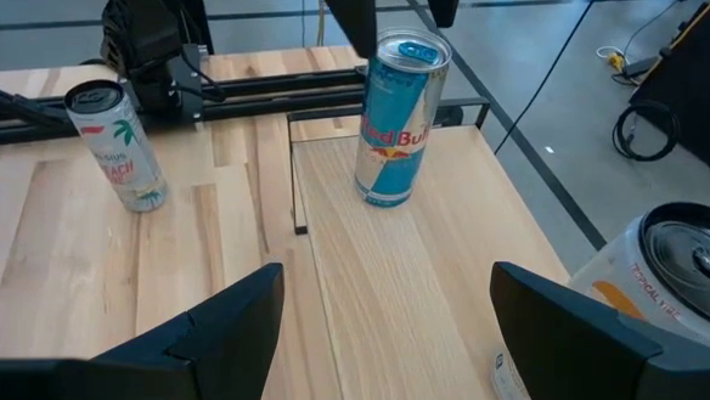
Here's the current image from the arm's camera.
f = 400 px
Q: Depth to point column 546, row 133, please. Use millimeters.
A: around 2021 millimetres
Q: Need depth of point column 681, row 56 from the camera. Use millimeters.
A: around 1867 millimetres
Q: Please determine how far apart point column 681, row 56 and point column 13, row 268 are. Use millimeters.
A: around 2506 millimetres
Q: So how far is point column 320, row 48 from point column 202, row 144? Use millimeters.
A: around 326 millimetres
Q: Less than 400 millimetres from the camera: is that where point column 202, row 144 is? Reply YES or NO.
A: NO
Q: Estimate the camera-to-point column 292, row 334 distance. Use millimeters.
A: around 411 millimetres
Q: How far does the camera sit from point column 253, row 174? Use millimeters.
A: around 549 millimetres
